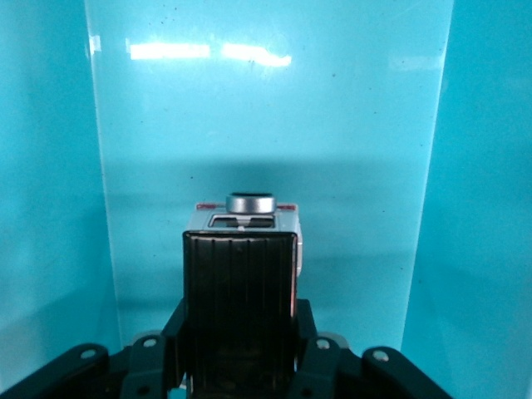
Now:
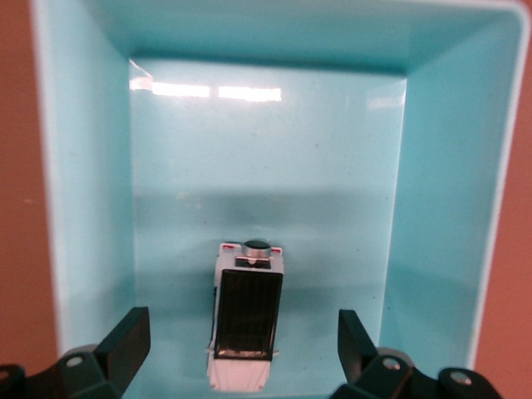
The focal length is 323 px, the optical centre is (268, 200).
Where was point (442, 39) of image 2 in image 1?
out of view
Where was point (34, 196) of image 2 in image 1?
out of view
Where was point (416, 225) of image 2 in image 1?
[464, 177]
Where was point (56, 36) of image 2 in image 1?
out of view
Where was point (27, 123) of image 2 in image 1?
out of view
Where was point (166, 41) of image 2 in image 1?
out of view
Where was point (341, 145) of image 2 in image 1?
[365, 74]
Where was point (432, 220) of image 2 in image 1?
[489, 168]
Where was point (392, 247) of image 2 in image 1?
[427, 207]
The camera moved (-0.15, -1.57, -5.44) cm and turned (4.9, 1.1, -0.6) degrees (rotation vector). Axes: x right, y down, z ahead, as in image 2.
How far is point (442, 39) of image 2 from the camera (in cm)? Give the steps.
In image 1: out of view, so can't triangulate
Depth ≈ 20.0 cm
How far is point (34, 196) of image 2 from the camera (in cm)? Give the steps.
In image 1: out of view, so can't triangulate
Depth ≈ 24.6 cm
